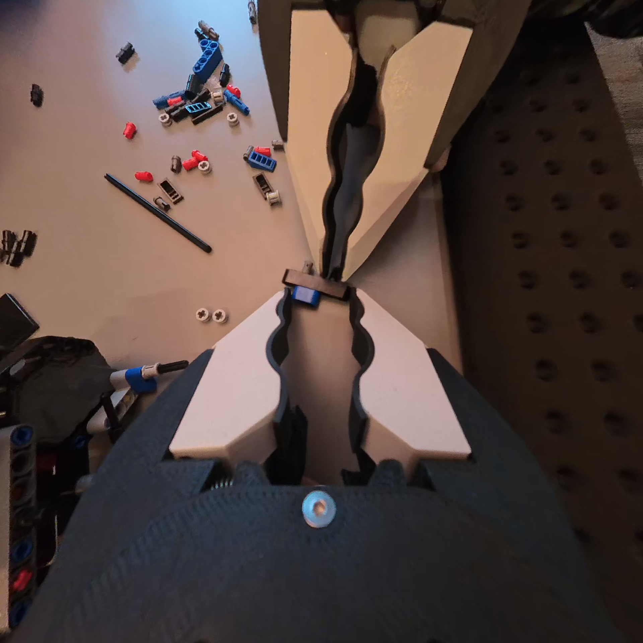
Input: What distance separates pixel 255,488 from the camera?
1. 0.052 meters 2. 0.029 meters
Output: 1.
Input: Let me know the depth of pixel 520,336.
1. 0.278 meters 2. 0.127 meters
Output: 2.
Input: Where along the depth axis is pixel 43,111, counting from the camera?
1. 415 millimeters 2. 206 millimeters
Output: 2.
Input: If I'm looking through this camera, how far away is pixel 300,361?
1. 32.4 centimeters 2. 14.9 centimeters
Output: 2.
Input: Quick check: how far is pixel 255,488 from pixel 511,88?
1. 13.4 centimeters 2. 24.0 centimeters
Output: 2.
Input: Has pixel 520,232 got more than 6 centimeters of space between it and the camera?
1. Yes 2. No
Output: 1.
